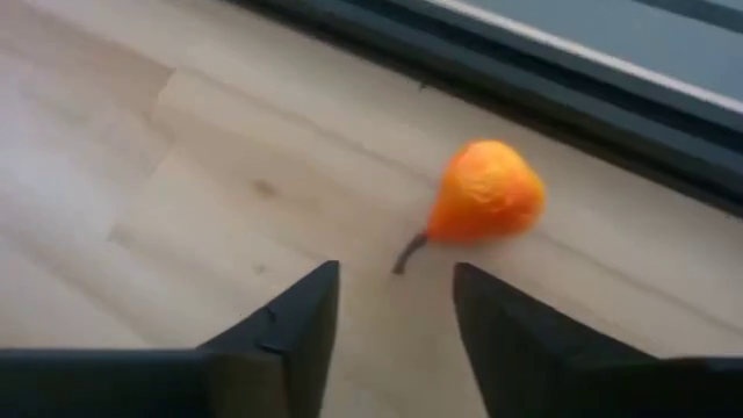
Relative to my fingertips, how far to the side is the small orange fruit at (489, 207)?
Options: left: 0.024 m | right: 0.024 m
right: 0.024 m
